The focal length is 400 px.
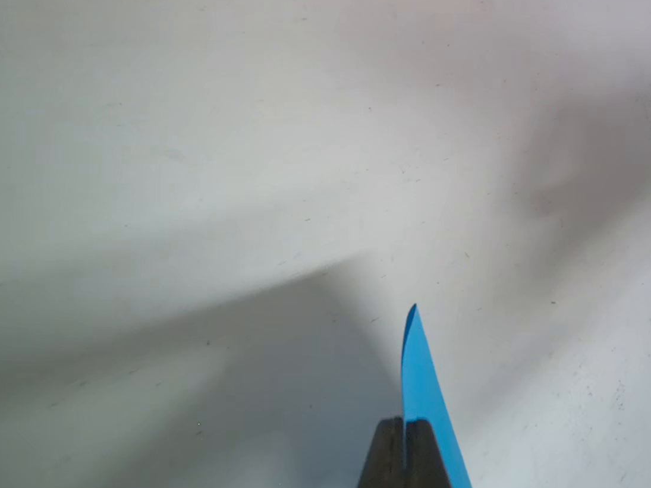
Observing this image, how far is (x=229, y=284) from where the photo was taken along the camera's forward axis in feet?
0.460

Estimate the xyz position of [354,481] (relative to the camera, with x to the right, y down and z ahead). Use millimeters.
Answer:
(11, 75, 144)

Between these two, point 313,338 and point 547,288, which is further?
point 547,288

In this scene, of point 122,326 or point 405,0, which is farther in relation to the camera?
point 405,0

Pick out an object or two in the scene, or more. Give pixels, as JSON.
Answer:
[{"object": "paper", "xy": [426, 378]}]

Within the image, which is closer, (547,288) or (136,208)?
(136,208)

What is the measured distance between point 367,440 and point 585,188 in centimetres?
20.0

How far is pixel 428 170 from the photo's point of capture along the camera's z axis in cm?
18.2

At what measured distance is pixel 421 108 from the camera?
18.8 cm

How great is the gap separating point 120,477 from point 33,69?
4.32 inches

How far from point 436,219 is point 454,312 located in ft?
0.131

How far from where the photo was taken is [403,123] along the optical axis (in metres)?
0.181

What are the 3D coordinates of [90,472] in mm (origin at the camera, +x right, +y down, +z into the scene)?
(-57, 54, 121)

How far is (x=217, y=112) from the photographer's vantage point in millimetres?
150

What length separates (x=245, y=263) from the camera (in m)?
0.143

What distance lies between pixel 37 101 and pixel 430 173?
0.139 metres

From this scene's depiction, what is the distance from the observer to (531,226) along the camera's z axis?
202mm

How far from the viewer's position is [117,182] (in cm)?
13.4
